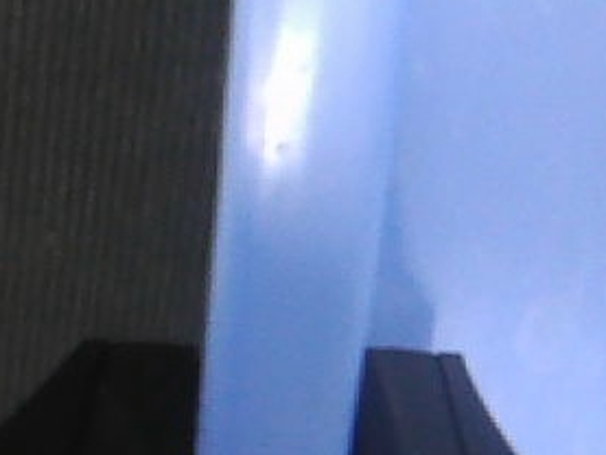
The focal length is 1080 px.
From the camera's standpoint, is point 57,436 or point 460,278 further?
point 460,278

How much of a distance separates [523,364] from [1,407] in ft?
0.250

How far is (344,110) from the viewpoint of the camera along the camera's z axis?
0.272 feet

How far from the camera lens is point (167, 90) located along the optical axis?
5.36 inches

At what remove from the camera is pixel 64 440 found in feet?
0.283

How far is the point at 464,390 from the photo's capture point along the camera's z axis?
10.5 cm

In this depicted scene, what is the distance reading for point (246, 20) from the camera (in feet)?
0.265

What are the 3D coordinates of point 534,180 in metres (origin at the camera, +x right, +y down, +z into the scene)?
(0.030, -0.006, 0.140)

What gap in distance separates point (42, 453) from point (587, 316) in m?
0.086

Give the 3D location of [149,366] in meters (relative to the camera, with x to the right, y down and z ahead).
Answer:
(-0.014, 0.013, 0.098)

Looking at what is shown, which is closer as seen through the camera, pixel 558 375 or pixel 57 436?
pixel 57 436

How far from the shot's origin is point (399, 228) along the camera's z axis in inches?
5.44

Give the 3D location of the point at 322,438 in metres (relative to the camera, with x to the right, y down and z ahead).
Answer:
(0.002, 0.017, 0.087)

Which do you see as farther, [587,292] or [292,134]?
[587,292]

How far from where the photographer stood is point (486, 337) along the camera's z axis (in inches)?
5.74

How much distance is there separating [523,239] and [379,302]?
21mm

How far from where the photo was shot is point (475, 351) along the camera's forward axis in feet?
0.479

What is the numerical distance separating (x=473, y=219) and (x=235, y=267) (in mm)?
61

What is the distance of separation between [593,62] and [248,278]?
7.0cm

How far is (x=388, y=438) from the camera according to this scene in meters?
0.093
